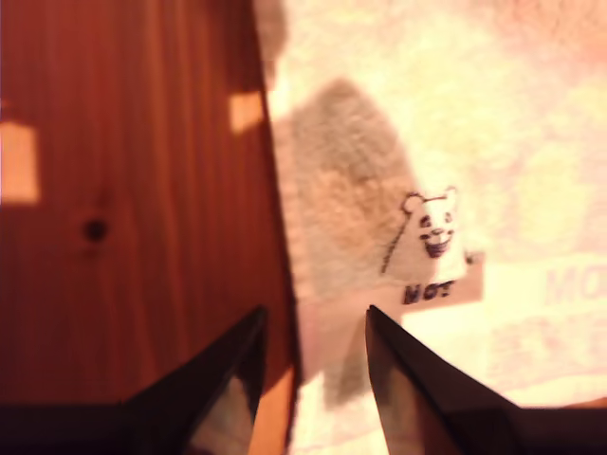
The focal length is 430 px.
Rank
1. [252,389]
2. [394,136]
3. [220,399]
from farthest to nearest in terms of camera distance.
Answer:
[394,136] → [252,389] → [220,399]

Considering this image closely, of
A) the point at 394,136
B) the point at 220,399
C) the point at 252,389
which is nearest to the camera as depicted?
the point at 220,399

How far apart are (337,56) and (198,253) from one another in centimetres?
6.9

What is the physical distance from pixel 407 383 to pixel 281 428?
6.7 centimetres

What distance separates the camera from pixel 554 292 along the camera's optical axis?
0.539ft

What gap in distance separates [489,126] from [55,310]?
5.60 inches

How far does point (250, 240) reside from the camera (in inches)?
5.00

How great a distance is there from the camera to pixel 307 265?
13.3 centimetres

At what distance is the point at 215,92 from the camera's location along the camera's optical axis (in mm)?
117

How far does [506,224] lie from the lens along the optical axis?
15.3 cm

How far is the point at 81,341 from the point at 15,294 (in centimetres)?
2.1

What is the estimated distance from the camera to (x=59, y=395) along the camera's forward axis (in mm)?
120

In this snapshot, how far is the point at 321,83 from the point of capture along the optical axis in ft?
0.408

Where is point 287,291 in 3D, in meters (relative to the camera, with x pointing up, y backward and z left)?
(-0.020, -0.134, 0.007)

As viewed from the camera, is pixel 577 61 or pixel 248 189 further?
pixel 577 61

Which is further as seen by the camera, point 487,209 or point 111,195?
point 487,209

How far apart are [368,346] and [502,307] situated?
64mm

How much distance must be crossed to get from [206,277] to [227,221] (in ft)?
0.057

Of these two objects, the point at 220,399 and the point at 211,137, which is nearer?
the point at 220,399

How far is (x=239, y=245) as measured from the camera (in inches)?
4.97

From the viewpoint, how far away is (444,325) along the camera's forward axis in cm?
15.3

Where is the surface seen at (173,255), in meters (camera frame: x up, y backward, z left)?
(-0.008, -0.121, 0.038)

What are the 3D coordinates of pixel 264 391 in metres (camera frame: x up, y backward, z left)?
(-0.052, -0.138, 0.014)
